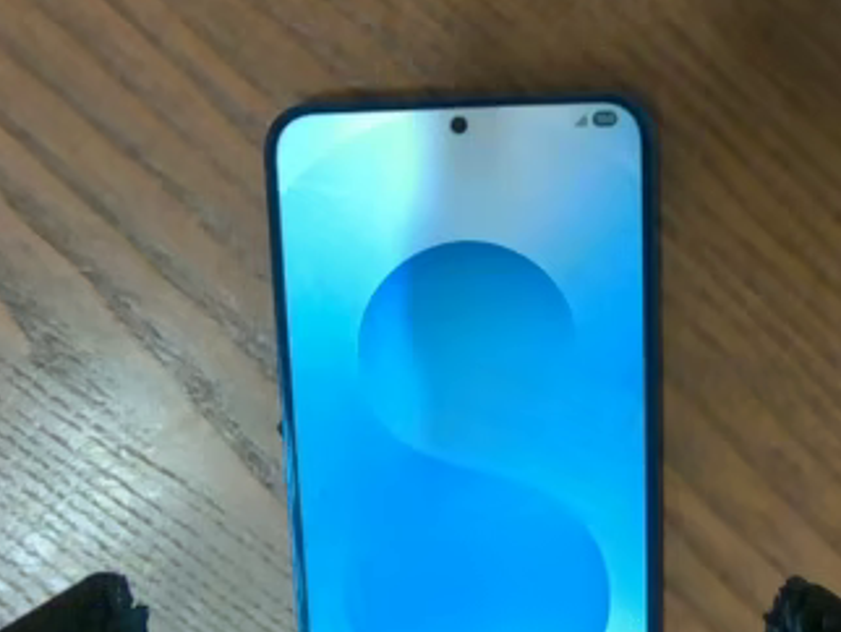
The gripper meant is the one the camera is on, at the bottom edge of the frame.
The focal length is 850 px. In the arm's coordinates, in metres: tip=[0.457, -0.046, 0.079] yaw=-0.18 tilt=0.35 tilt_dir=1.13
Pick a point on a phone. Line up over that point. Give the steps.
Phone: pixel (463, 225)
Going straight down, the gripper lands at: (419, 450)
Gap right in the picture ≈ 0.008 m
Gap up in the picture ≈ 0.045 m
Picture right, in the arm's axes = (cos(yaw), sin(yaw)) = (cos(-0.18), sin(-0.18)) = (0.984, -0.179)
Picture up, in the arm's axes = (-sin(yaw), cos(yaw)) = (0.179, 0.984)
Move = gap right · picture right + gap up · picture up = 0.008 · (0.984, -0.179) + 0.045 · (0.179, 0.984) = (0.016, 0.043) m
Goal = tip + move = (0.457, -0.046) + (0.016, 0.043) = (0.473, -0.003) m
Length of the move = √(0.016² + 0.043²) = 0.046 m
Lined up to begin with (within 0.02 m)? 0.046 ≥ 0.02, so no
